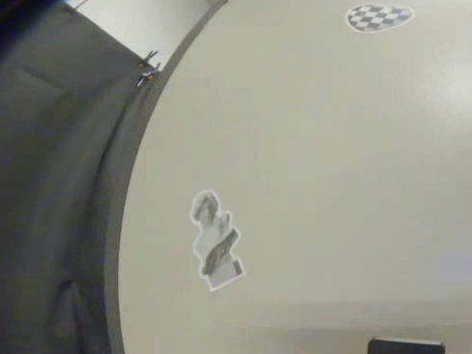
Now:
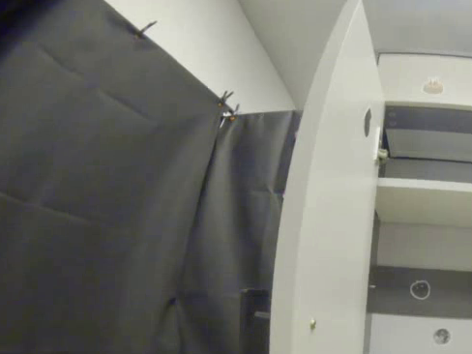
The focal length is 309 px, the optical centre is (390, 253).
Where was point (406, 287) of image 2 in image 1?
hidden
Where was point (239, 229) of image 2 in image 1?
hidden
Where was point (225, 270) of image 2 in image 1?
hidden
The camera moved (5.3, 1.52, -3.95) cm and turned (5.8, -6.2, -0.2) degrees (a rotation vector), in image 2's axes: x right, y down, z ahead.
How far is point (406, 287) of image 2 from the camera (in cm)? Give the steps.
Same point in image 1: hidden, so can't triangulate
Depth by eye ≈ 62.8 cm
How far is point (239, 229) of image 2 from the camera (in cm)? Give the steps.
Same point in image 1: hidden, so can't triangulate
Depth by eye ≈ 74.8 cm
